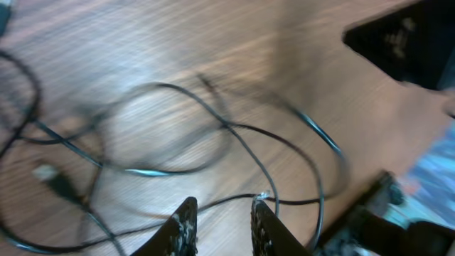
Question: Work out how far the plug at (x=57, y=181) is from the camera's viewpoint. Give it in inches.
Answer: approx. 9.1 inches

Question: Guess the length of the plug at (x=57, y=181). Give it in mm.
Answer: approx. 55 millimeters

